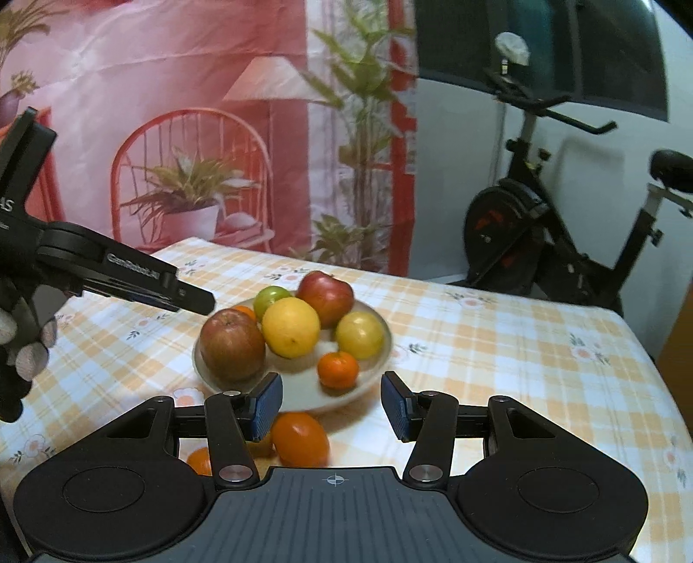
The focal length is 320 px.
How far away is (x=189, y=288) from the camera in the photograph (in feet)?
0.699

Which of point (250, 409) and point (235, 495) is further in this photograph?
point (250, 409)

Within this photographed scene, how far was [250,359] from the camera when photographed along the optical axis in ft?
0.888

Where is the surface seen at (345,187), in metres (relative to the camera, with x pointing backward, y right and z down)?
(-0.900, 0.040, -0.336)

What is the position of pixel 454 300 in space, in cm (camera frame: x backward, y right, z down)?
(-42.3, 16.8, -0.4)

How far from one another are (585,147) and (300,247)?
4.034ft

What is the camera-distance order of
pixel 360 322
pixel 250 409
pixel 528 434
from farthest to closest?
pixel 360 322 → pixel 250 409 → pixel 528 434

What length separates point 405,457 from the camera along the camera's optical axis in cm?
21.5

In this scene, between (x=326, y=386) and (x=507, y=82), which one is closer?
(x=326, y=386)

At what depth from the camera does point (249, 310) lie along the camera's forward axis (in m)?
0.342

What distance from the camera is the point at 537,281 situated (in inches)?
43.19

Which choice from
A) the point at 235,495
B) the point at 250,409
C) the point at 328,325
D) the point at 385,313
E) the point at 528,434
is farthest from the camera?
the point at 385,313

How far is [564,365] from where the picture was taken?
0.284 m

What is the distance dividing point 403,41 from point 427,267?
108.5 cm

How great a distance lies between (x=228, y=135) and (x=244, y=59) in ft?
0.672

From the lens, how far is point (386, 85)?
0.803m

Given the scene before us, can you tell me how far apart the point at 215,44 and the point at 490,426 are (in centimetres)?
85.6

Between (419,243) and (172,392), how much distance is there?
144.0 cm

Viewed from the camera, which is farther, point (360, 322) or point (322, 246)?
point (322, 246)

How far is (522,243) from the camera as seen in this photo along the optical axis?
108.8cm

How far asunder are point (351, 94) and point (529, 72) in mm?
1177

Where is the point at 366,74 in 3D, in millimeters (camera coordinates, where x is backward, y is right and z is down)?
(-760, 101, -659)

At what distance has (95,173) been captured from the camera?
0.547 metres
